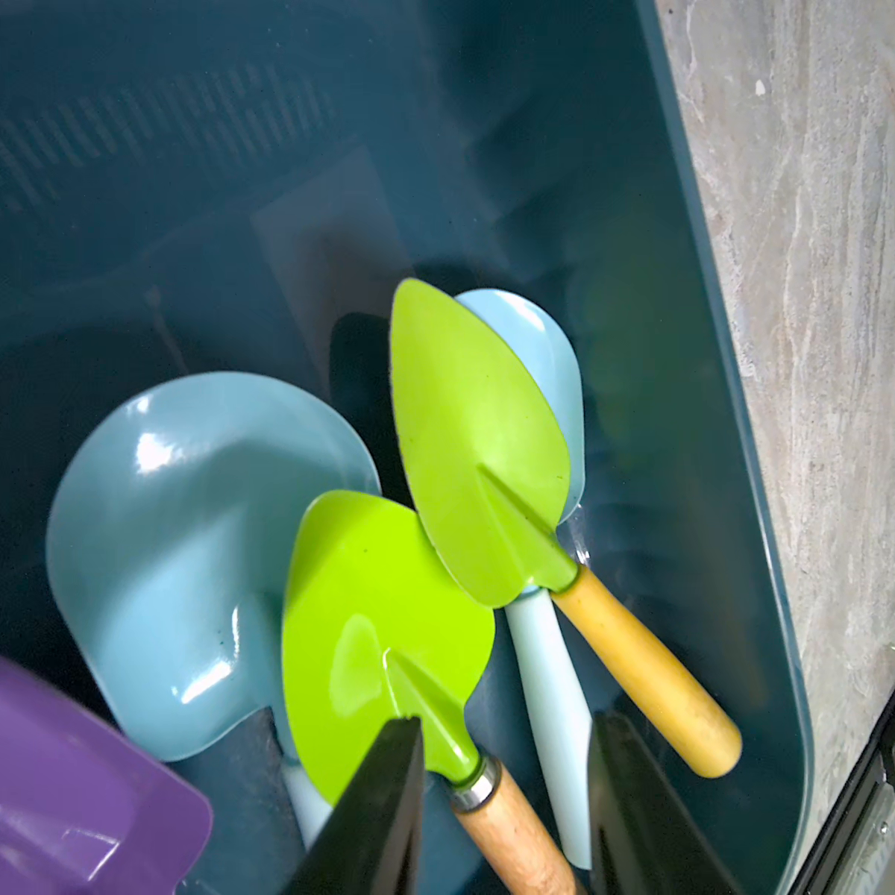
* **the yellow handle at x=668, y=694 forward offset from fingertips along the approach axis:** 67 millimeters
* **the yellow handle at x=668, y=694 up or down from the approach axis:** Down
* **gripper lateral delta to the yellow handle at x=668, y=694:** Right: 62 millimeters
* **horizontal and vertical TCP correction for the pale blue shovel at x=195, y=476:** Left: 73 millimeters, then up: 30 millimeters
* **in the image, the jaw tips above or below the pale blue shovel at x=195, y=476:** Below
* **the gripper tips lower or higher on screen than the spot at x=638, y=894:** Higher
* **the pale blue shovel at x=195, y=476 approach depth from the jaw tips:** 41 millimeters
